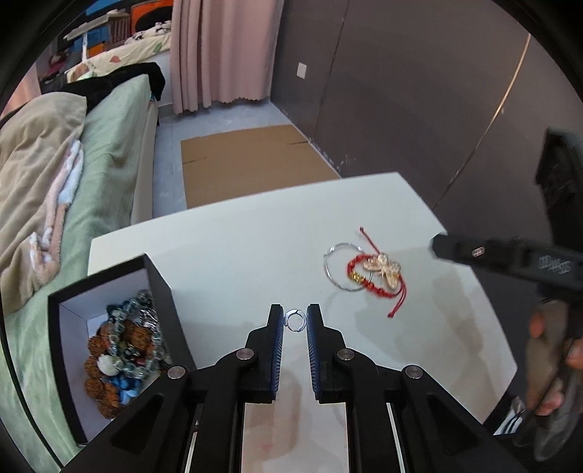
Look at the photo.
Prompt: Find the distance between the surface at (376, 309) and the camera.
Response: about 0.196 m

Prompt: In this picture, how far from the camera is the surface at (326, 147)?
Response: about 1.033 m

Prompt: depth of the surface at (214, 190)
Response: about 0.852 m

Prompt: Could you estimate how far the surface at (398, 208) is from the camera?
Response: about 0.273 m

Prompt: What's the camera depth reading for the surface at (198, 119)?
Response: about 1.182 m

